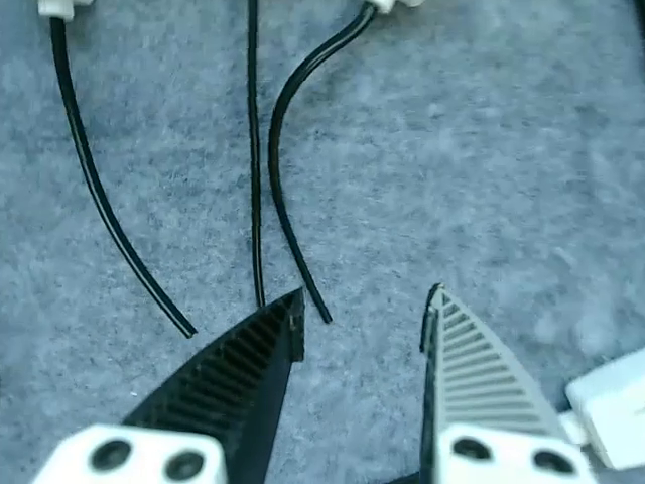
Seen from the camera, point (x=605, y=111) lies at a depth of 16 centimeters.
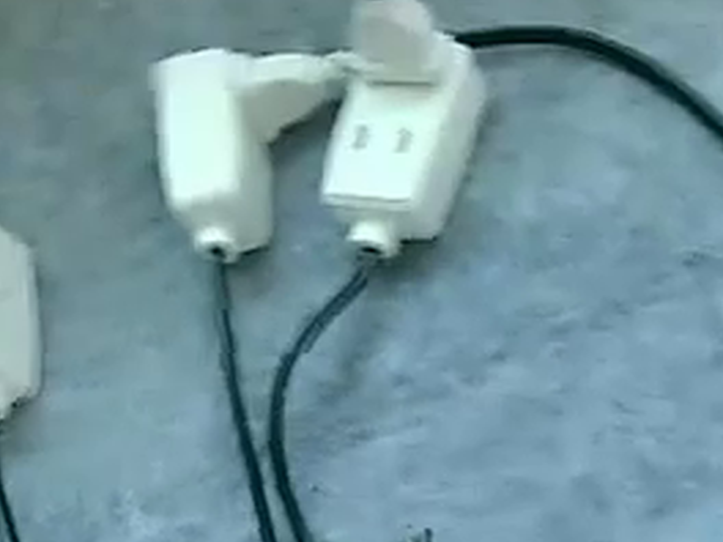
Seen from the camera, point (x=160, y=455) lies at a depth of 31 centimeters.
